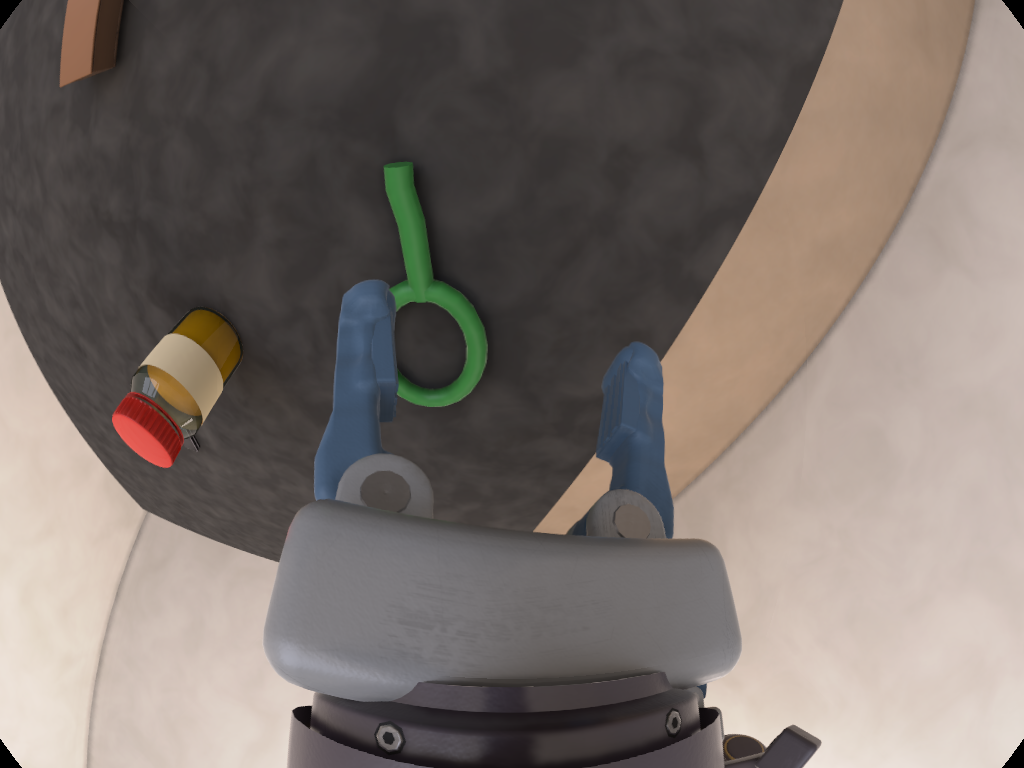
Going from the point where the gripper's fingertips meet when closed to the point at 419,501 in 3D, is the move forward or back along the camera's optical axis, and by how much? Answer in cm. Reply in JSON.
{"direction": "back", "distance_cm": 5.8}

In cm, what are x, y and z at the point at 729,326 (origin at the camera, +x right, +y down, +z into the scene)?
(76.6, -20.2, 116.0)

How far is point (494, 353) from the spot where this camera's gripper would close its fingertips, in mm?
181

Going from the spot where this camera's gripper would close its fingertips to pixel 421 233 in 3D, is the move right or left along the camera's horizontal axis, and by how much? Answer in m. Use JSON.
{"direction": "left", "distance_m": 0.055}

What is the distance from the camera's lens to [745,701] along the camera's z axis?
976mm

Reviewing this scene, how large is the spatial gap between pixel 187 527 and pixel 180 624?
4.609 ft

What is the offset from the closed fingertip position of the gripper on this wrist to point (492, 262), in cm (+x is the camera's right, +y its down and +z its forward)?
(-1.2, -6.7, 12.5)

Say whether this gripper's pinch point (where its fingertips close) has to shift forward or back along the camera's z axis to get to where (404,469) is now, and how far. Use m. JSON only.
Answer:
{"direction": "back", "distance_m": 0.054}

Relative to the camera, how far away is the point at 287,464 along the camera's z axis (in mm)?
424

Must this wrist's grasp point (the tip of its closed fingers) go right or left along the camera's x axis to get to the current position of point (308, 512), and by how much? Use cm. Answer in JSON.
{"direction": "left", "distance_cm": 2.6}

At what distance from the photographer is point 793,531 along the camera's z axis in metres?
1.134

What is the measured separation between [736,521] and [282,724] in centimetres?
245.9

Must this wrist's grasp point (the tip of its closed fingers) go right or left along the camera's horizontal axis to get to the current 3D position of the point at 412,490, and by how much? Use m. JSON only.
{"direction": "left", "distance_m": 0.017}

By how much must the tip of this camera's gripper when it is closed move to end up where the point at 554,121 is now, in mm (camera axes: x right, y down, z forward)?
(26, -137, 59)

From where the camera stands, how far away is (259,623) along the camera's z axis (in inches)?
54.76

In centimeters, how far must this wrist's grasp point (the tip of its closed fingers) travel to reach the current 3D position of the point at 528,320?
16.2

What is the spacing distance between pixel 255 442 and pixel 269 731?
195.2 centimetres

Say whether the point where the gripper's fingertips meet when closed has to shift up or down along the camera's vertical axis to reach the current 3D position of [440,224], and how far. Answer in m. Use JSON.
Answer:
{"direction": "up", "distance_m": 0.088}

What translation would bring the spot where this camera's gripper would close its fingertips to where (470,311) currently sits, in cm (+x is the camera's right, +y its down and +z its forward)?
(-2.8, -3.5, 13.5)

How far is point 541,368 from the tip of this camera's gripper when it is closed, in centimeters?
19.3
